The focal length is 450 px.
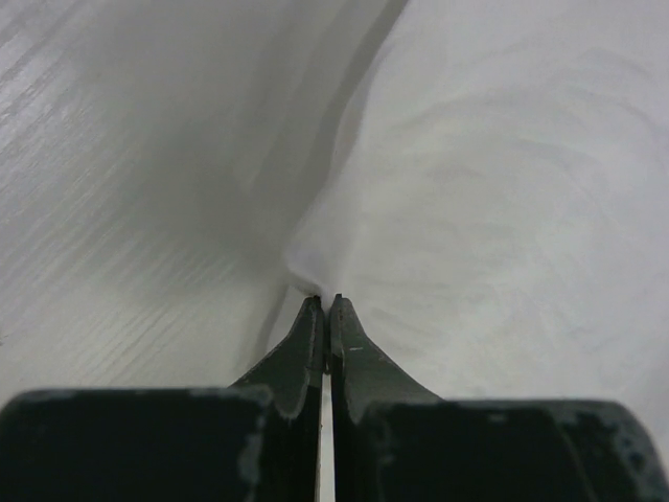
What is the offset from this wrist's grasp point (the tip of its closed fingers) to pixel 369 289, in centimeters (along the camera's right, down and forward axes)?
(1.6, -0.3, 3.5)

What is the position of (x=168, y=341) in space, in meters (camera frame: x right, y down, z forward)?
(-0.058, 0.032, 0.158)

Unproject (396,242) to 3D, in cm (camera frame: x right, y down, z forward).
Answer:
(2.5, -0.4, 18.1)

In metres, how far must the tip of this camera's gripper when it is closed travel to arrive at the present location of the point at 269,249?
0.031

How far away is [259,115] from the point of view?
0.463 ft

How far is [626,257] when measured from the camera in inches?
9.80

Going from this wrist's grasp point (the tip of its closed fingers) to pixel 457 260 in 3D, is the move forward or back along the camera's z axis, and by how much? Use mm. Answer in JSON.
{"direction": "forward", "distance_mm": 49}

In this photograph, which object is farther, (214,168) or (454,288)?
(454,288)

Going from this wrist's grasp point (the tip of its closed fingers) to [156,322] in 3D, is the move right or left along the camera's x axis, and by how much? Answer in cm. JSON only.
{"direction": "left", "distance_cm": 5.8}

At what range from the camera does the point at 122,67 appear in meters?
0.122

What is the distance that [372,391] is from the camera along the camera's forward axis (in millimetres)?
76

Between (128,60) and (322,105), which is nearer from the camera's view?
(128,60)

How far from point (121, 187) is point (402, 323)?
0.408 feet

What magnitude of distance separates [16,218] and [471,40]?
15.7 cm

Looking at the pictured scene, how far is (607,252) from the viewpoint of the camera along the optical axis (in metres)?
0.240

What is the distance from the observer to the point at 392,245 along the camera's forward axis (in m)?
0.181

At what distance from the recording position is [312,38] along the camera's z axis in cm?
13.9

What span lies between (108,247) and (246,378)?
3.14 inches

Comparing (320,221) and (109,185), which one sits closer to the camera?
(109,185)

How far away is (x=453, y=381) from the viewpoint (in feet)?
0.750

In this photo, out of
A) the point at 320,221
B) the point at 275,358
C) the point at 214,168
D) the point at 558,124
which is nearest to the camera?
the point at 275,358

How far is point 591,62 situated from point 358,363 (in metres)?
0.173

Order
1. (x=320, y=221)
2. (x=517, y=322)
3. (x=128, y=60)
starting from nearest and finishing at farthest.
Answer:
1. (x=128, y=60)
2. (x=320, y=221)
3. (x=517, y=322)

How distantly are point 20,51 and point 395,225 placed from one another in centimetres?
12.8

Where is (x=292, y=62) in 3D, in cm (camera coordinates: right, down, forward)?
(-1.3, -5.8, 13.9)

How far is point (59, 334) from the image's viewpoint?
0.464 ft
